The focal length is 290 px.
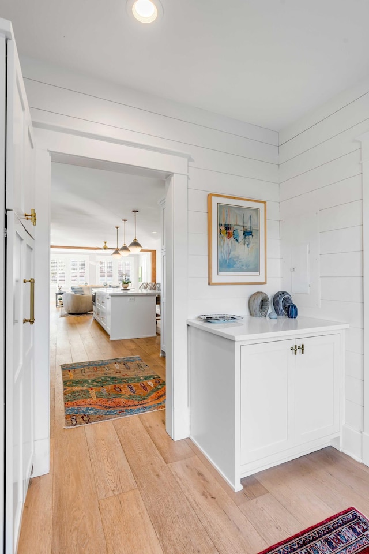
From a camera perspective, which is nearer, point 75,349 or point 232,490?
point 232,490

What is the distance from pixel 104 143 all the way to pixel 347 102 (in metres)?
1.72

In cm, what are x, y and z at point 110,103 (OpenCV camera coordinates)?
(-50, -119, 200)

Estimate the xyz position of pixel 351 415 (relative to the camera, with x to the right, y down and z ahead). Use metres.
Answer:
(1.15, 0.96, 2.01)

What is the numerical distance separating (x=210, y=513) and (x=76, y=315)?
8246 mm

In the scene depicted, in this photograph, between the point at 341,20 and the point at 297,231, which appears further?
the point at 297,231

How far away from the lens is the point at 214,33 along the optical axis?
1579 mm

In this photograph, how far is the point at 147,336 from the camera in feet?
19.0

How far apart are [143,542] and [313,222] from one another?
226cm

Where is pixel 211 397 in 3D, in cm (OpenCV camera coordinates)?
(18, 79, 190)

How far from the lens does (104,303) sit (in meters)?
6.47

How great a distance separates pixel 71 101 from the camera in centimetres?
188

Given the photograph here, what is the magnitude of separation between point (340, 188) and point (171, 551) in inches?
92.1

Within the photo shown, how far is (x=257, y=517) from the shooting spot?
1.46 metres

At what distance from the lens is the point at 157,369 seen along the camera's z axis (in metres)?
3.85

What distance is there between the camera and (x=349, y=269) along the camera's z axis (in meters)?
2.03

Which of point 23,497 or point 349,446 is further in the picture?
point 349,446

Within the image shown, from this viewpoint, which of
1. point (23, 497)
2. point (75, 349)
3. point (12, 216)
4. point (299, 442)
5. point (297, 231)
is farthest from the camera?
point (75, 349)

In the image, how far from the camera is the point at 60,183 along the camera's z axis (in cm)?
418

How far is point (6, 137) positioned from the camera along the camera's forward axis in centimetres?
105

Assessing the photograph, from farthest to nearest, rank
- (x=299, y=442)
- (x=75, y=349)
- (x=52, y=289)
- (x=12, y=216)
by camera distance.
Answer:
(x=52, y=289) → (x=75, y=349) → (x=299, y=442) → (x=12, y=216)

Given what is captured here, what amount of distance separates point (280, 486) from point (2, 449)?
1.50 m

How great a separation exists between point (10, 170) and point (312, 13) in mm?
1637
